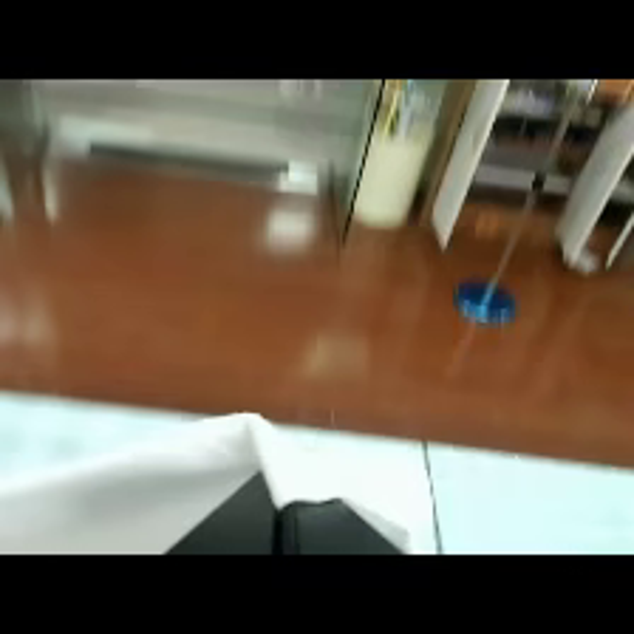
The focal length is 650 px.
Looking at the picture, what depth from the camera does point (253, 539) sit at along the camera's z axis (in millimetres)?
138

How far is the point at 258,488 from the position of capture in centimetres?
17.1

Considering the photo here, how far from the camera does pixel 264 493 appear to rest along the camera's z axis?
0.167 m
